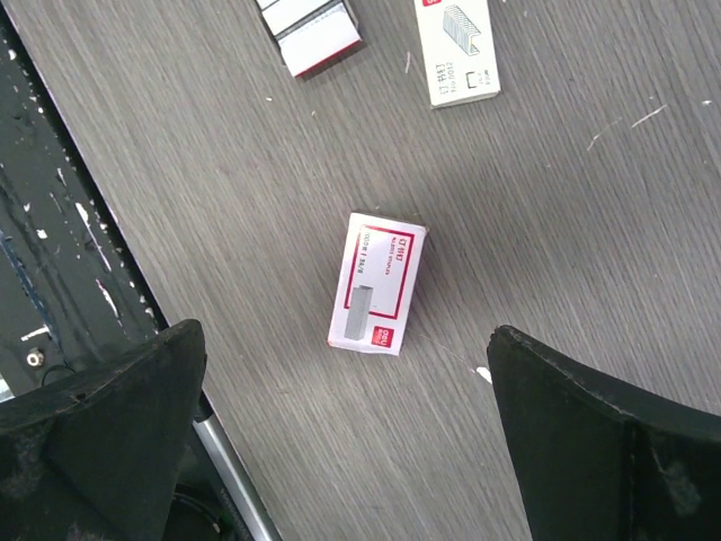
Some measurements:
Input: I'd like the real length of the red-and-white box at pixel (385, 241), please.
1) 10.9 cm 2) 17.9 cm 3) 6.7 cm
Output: 3
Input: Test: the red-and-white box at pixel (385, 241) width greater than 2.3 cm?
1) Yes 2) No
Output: 1
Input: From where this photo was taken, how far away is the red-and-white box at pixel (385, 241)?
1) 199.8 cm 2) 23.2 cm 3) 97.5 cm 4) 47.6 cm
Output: 2
